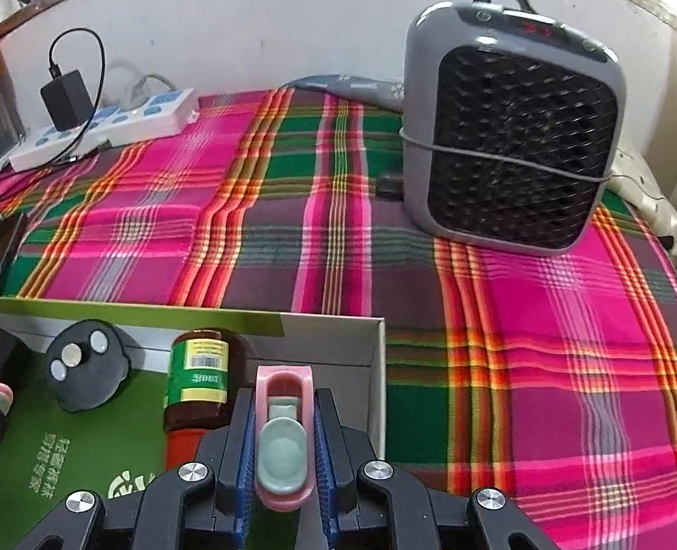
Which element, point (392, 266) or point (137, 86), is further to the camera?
point (137, 86)

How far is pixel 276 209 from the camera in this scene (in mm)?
225

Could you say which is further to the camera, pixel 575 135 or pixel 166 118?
pixel 166 118

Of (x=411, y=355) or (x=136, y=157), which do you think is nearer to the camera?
(x=411, y=355)

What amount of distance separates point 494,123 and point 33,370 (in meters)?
0.26

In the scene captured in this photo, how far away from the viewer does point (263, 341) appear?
0.14 metres

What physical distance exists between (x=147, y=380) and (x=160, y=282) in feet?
0.21

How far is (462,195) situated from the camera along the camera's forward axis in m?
0.18

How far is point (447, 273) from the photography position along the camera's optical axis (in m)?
0.19

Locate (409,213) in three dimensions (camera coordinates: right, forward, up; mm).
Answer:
(42, 209, 36)

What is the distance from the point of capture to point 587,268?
0.20 metres

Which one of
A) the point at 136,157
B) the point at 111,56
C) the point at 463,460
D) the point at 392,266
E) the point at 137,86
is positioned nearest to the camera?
the point at 463,460

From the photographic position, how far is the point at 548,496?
0.373 feet

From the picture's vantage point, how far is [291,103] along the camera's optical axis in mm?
355

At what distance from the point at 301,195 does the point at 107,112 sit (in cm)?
29.2

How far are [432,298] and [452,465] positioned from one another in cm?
8.2

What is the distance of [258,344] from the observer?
14.4 centimetres

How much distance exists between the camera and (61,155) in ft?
1.02

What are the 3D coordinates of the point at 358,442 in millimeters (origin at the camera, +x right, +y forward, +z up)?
(6, 89, -43)

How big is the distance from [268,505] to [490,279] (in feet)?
0.51

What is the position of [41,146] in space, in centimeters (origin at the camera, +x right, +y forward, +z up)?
(-33.1, 30.6, 16.0)

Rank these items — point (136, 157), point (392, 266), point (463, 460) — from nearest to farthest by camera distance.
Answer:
point (463, 460) → point (392, 266) → point (136, 157)
